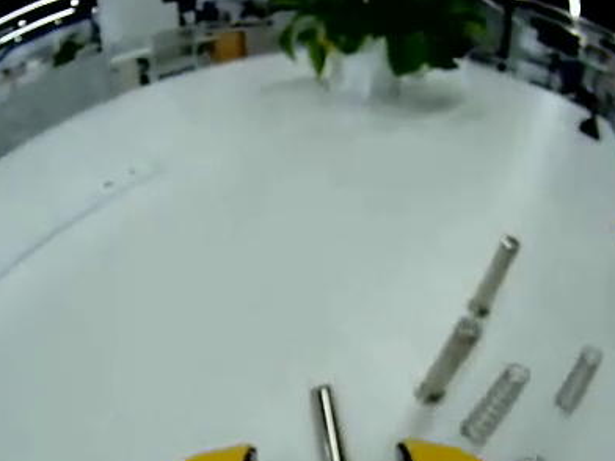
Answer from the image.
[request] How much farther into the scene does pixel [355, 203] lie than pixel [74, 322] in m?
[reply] Depth difference is 0.103 m.
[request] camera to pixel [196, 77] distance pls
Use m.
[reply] It's 0.826 m away.
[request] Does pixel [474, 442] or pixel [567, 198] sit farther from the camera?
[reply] Pixel [567, 198] is more distant.
